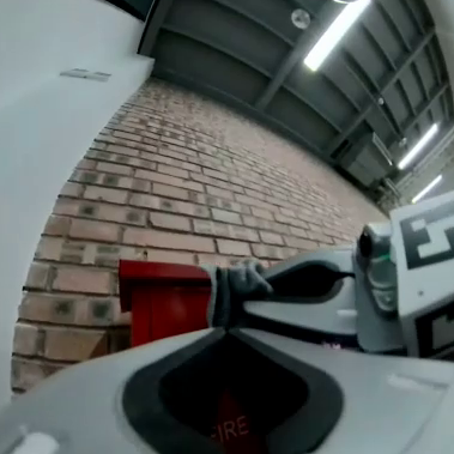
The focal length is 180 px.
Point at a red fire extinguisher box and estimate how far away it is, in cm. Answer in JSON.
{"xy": [167, 297], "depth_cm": 16.3}
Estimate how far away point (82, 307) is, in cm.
27.3
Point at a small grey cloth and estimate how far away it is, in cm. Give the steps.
Pixel: (236, 284)
Opposite edges: (211, 297), (272, 287)
Span in the image = √((272 − 211)² + (297 − 287)²) = 62 px
Physical span ≈ 5.3 cm
Distance from the camera = focal length × physical span ÷ span in the image = 180 × 5.3 ÷ 62 = 15.4 cm
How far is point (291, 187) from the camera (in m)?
1.032
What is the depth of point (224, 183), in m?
0.704
